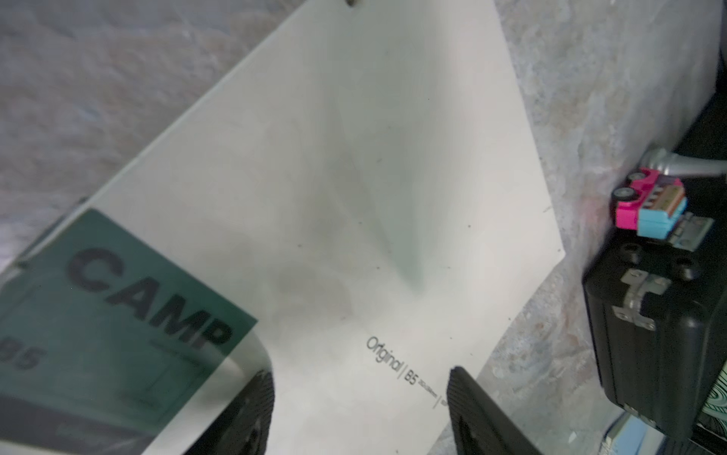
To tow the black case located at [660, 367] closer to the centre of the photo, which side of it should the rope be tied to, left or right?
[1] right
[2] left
[2] left

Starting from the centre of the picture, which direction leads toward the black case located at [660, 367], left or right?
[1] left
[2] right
[2] right

